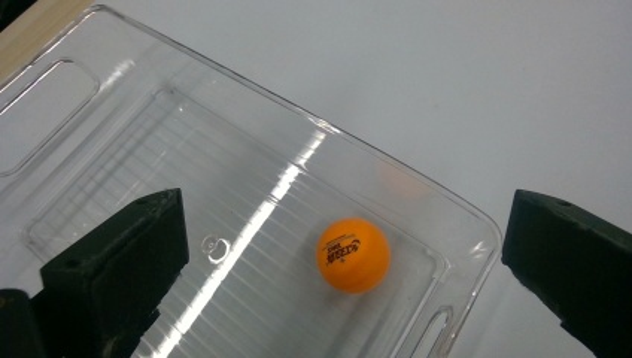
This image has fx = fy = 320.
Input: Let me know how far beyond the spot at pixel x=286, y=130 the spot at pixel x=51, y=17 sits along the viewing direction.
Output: 7.7 centimetres
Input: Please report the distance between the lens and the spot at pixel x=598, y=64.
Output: 23.6 centimetres
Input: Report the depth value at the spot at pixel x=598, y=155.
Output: 21.3 centimetres
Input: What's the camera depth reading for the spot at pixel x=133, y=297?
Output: 6.5 centimetres
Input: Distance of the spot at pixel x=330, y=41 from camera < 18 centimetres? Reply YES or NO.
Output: NO
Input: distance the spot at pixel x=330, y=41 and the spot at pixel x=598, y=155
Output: 21.0 centimetres
